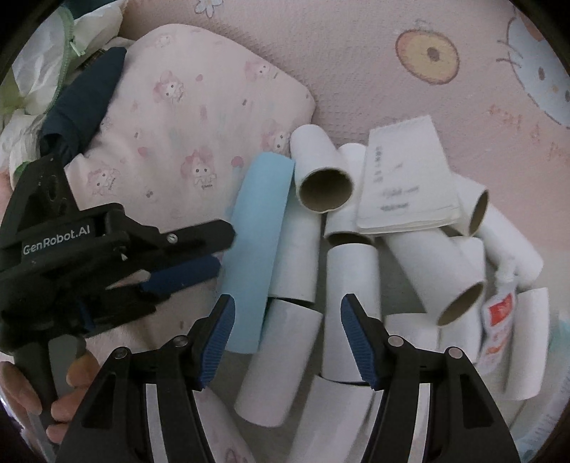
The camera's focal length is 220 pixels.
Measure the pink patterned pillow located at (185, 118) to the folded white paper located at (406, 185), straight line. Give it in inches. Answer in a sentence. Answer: Taking depth into account, the pink patterned pillow located at (185, 118) and the folded white paper located at (406, 185) are 7.7 inches apart.
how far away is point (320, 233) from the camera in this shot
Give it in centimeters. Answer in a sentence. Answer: The estimated depth of point (320, 233) from the camera is 18.4 centimeters.
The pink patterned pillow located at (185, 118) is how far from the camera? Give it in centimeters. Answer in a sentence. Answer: The pink patterned pillow located at (185, 118) appears at a camera distance of 16.1 centimeters.
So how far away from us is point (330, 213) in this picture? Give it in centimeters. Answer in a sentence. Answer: The range from the camera to point (330, 213) is 17.7 centimeters.
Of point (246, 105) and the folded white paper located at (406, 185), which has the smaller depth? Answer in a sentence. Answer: Checking point (246, 105) against the folded white paper located at (406, 185), the one with less depth is the folded white paper located at (406, 185).
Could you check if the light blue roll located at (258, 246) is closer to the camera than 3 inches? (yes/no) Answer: No.
